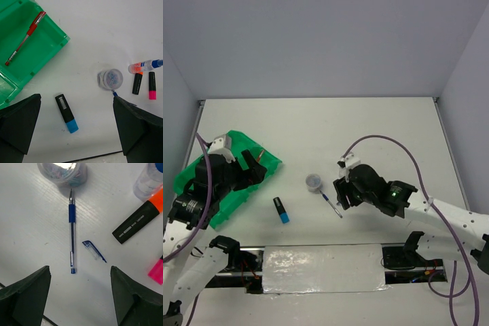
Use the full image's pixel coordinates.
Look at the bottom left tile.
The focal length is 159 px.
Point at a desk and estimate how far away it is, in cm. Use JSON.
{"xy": [14, 246], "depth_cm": 27.4}
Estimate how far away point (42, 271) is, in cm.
12.6
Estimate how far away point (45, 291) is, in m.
0.133
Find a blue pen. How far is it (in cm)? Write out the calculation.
Pixel: (72, 234)
Edges: (72, 189), (72, 273)
Span in pixels = 273 - 189 = 84 px
True span ≈ 13.7 cm
Depth = focal length × true span / span in pixels = 159 × 13.7 / 84 = 25.9 cm
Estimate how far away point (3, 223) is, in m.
0.273
